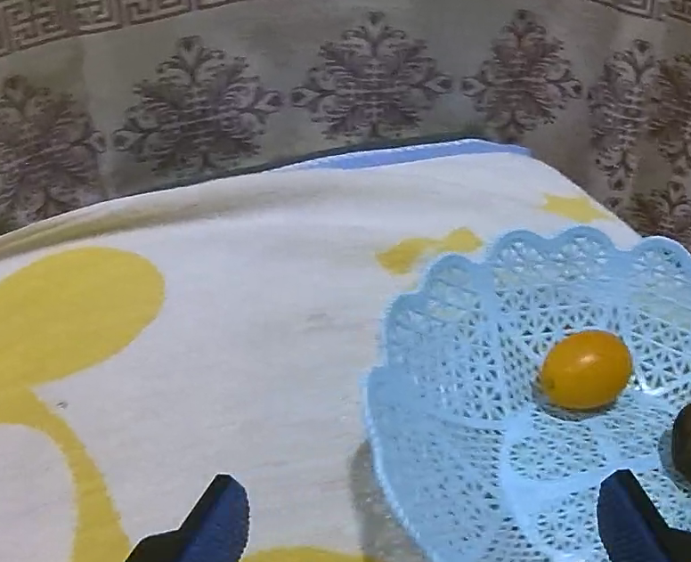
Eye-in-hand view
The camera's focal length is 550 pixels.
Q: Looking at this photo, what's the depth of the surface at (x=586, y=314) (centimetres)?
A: 25.5 cm
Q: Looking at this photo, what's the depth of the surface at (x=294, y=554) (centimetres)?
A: 19.1 cm
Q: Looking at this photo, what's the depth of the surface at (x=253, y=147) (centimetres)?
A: 48.2 cm
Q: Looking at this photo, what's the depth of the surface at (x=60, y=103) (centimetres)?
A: 40.0 cm
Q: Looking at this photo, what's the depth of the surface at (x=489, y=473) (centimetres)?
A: 20.5 cm
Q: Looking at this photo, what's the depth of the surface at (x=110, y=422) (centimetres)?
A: 24.4 cm
